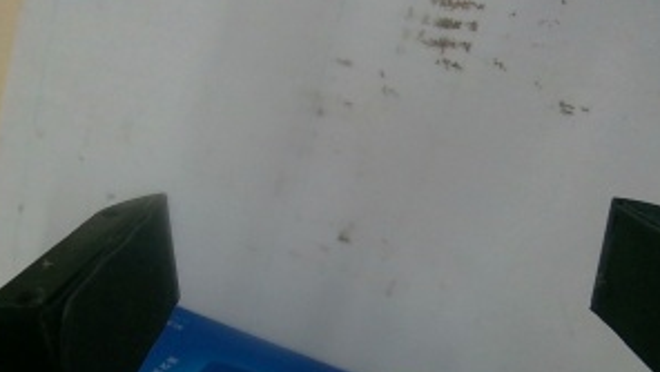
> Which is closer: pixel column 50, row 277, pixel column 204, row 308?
Pixel column 50, row 277 is the nearer one.
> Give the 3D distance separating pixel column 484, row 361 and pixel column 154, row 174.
Around 233 millimeters, point to point.
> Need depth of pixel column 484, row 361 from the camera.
Approximately 281 millimeters.
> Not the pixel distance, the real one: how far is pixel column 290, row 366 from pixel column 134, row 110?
Best guess: 186 millimeters.
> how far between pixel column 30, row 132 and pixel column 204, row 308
~164 millimeters
